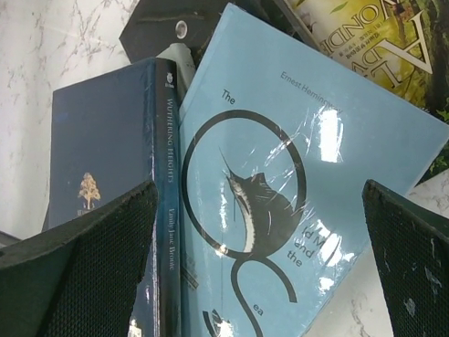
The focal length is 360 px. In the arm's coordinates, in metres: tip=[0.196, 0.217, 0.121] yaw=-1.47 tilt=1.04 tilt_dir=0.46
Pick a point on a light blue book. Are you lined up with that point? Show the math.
Light blue book: at (286, 136)
Going straight down, the gripper lands at: (310, 181)
Gap right in the picture ≈ -0.014 m
Gap up in the picture ≈ 0.025 m
Picture right, in the arm's axes = (cos(yaw), sin(yaw)) = (cos(-1.47), sin(-1.47)) = (0.101, -0.995)
Picture up, in the arm's axes = (-sin(yaw), cos(yaw)) = (0.995, 0.101)
Move = gap right × picture right + gap up × picture up = -0.014 × (0.101, -0.995) + 0.025 × (0.995, 0.101) = (0.023, 0.016) m
Target = tip + move = (0.196, 0.217) + (0.023, 0.016) = (0.219, 0.233) m
Length of the move = √(0.023² + 0.016²) = 0.028 m
Lined up (within 0.02 m)? 0.028 ≥ 0.02, so no
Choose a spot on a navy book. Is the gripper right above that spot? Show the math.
Navy book: at (115, 121)
Going straight down, the gripper lands at: (310, 181)
Gap right in the picture ≈ -0.140 m
Gap up in the picture ≈ 0.040 m
Picture right, in the arm's axes = (cos(yaw), sin(yaw)) = (cos(-1.47), sin(-1.47)) = (0.101, -0.995)
Picture up, in the arm's axes = (-sin(yaw), cos(yaw)) = (0.995, 0.101)
Move = gap right × picture right + gap up × picture up = -0.140 × (0.101, -0.995) + 0.040 × (0.995, 0.101) = (0.026, 0.143) m
Target = tip + move = (0.196, 0.217) + (0.026, 0.143) = (0.222, 0.360) m
Length of the move = √(0.026² + 0.143²) = 0.145 m
Lined up (within 0.02 m)? 0.145 ≥ 0.02, so no
